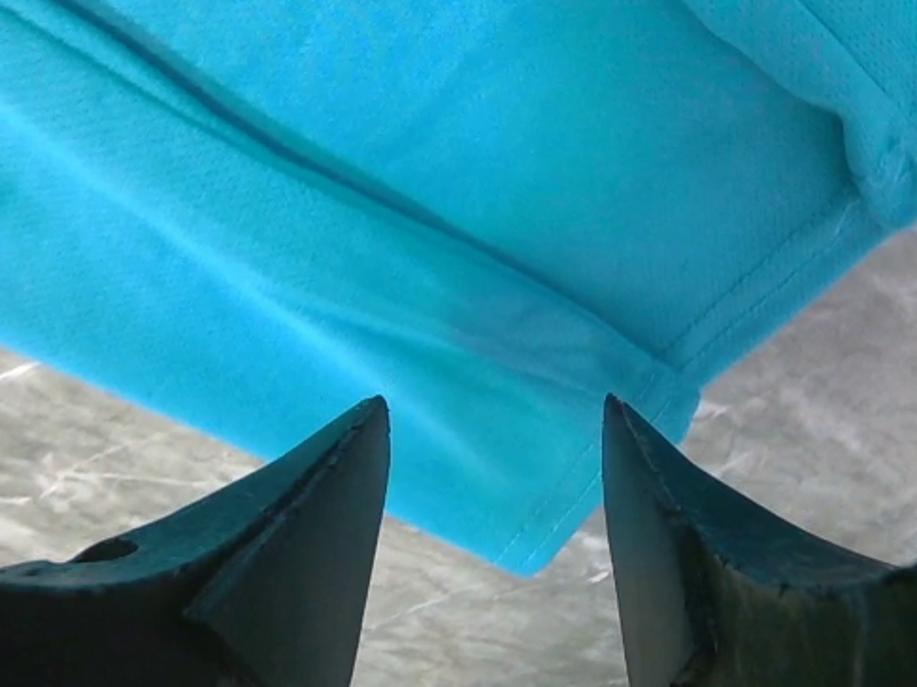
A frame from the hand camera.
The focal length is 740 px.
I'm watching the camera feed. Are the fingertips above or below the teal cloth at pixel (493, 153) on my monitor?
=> below
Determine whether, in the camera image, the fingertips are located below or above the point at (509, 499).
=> above
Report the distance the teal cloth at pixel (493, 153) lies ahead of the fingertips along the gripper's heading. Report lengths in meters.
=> 0.05
